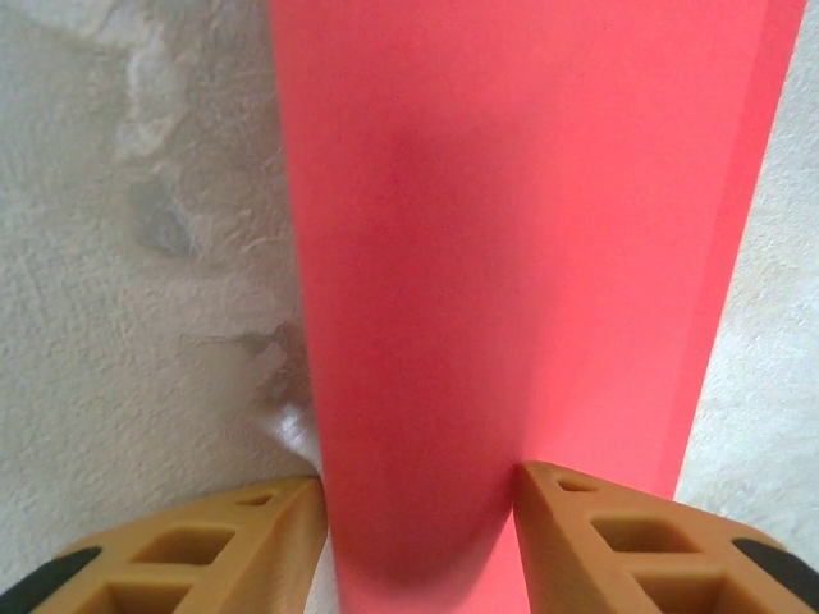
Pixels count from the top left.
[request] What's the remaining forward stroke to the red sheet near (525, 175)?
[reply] 0.6 cm
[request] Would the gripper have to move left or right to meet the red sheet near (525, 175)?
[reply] right
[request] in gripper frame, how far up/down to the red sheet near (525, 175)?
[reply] up by 5.7 cm
